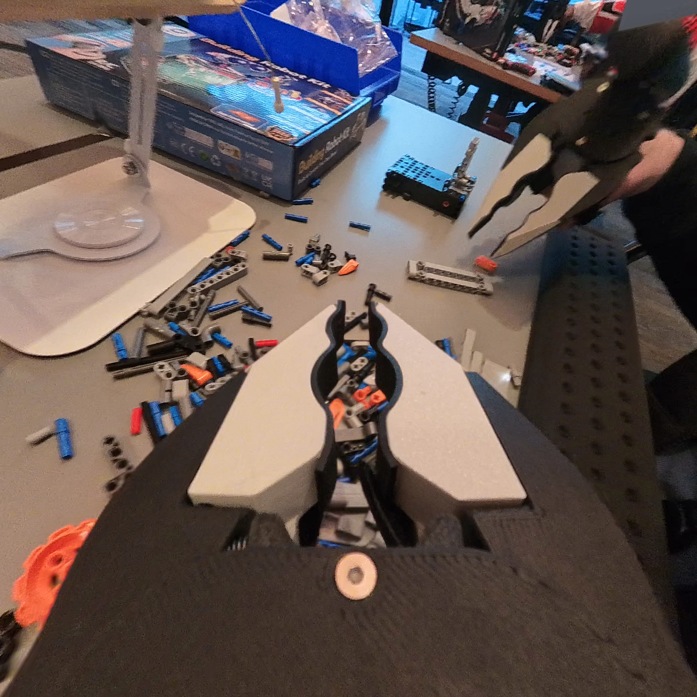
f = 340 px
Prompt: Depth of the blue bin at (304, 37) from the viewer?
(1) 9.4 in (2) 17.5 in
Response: 2

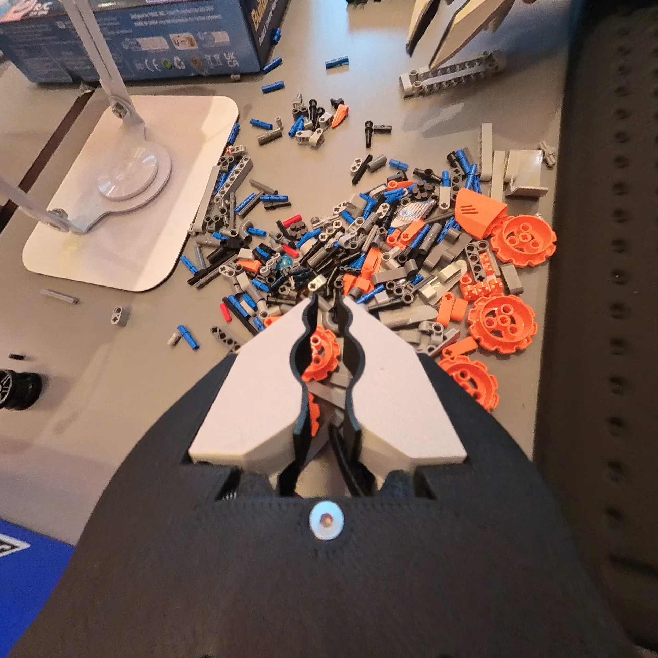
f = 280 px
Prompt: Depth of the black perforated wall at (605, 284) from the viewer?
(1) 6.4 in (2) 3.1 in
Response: 1

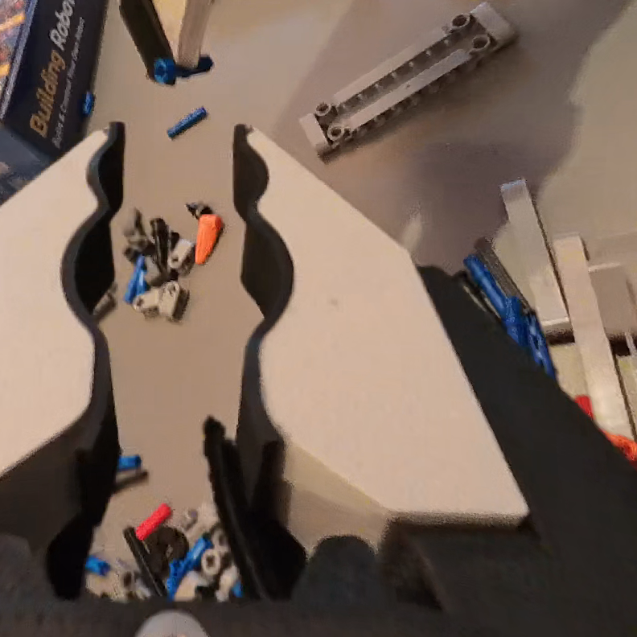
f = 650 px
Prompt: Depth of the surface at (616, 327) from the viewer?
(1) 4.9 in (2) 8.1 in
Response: 2

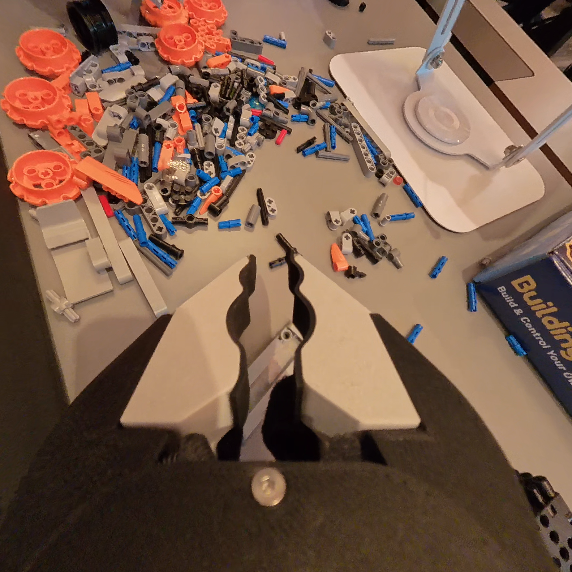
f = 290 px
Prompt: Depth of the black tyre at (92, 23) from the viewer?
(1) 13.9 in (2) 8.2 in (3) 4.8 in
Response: 2

